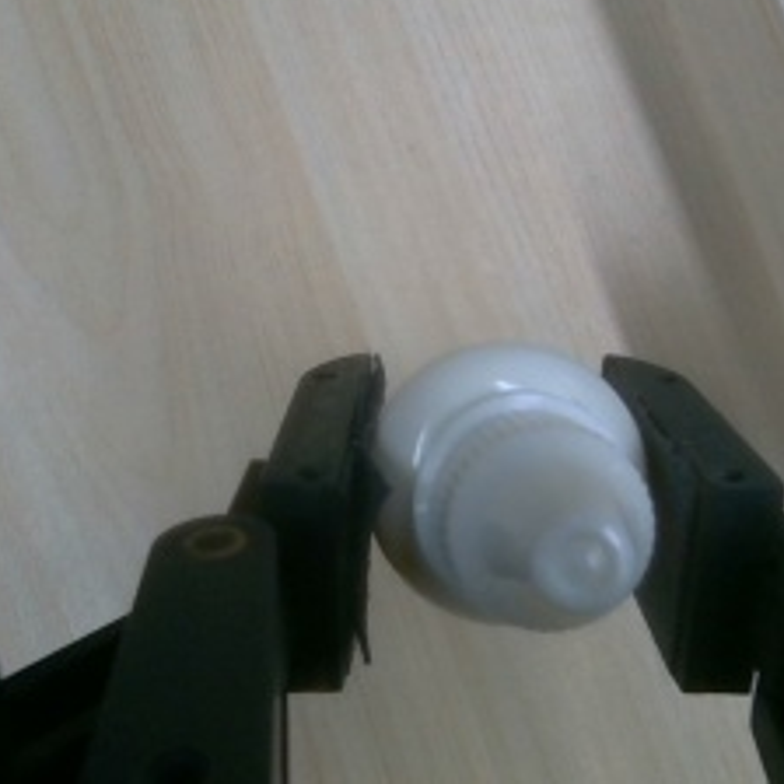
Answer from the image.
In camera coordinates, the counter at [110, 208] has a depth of 0.151 m.
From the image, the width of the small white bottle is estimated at 0.027 m.
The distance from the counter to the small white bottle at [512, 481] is 0.113 m.
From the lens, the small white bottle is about 0.073 m away.
